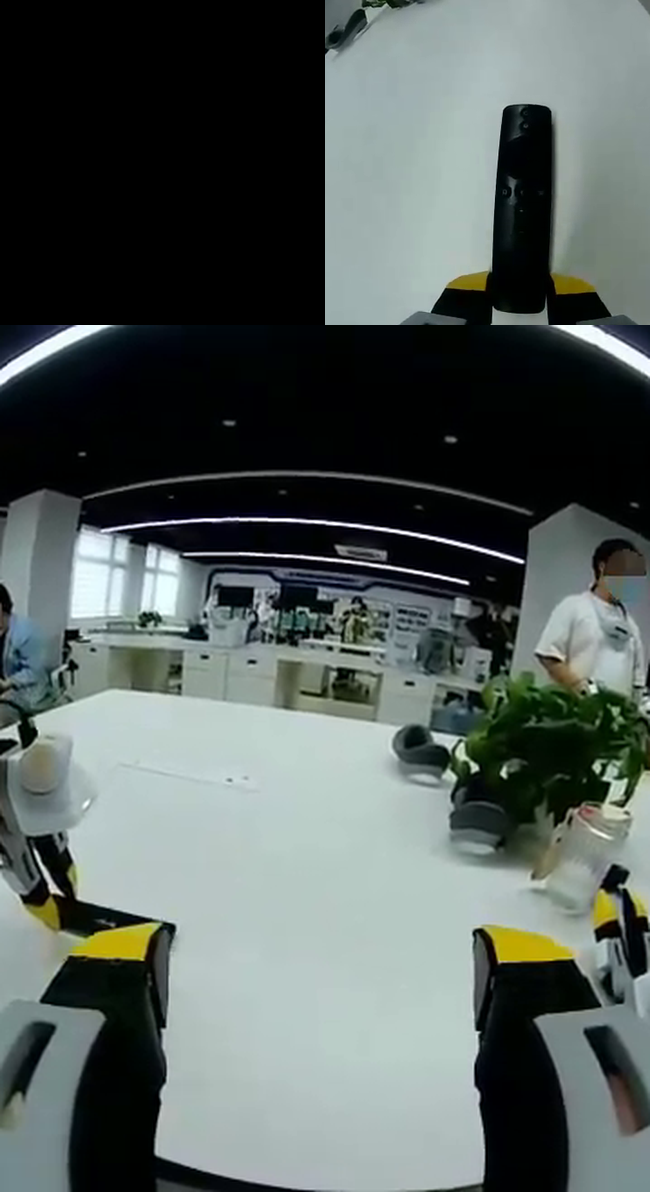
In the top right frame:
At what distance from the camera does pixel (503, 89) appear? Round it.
approx. 16 centimeters
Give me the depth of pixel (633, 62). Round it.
approx. 14 centimeters
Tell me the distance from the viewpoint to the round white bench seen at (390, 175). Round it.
approx. 16 centimeters
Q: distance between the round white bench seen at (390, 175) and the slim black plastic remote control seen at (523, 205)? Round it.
approx. 13 centimeters
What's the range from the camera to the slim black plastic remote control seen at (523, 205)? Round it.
approx. 11 centimeters
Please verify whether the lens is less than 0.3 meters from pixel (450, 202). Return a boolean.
true
